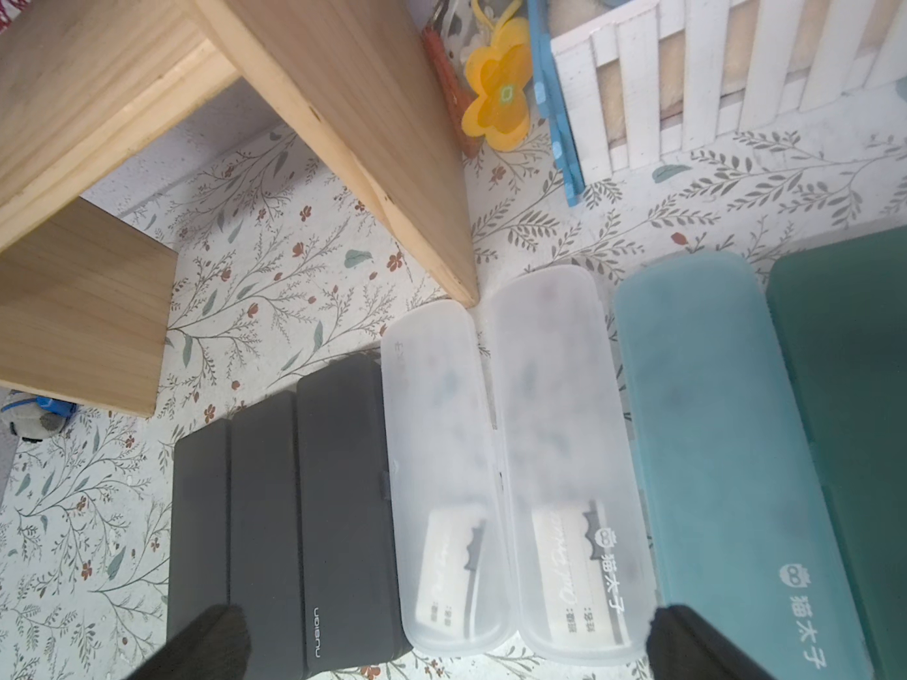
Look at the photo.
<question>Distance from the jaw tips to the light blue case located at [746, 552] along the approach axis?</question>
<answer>10 centimeters from the fingertips.</answer>
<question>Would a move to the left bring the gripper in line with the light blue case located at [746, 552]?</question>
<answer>no</answer>
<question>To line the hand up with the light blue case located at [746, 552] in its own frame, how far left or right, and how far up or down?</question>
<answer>You'd move 15 centimeters right and 8 centimeters down.</answer>
